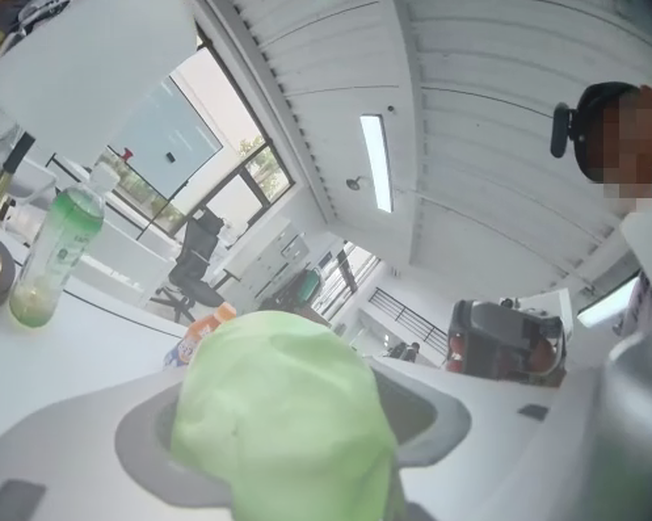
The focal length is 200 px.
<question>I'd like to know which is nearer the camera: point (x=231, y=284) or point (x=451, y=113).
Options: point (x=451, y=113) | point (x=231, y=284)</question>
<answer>point (x=451, y=113)</answer>
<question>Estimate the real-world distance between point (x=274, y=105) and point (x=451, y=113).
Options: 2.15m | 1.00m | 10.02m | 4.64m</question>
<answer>2.15m</answer>
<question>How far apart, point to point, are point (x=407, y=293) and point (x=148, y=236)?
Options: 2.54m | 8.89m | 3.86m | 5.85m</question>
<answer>5.85m</answer>
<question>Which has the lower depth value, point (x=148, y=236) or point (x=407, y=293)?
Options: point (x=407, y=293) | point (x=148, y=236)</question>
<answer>point (x=148, y=236)</answer>
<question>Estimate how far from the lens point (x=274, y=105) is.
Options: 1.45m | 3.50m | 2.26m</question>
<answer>2.26m</answer>
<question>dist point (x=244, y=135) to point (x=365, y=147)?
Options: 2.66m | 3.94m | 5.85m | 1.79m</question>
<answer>1.79m</answer>
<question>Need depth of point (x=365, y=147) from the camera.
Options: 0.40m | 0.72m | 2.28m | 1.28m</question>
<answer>2.28m</answer>
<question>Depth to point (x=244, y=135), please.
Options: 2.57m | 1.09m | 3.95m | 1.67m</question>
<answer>2.57m</answer>
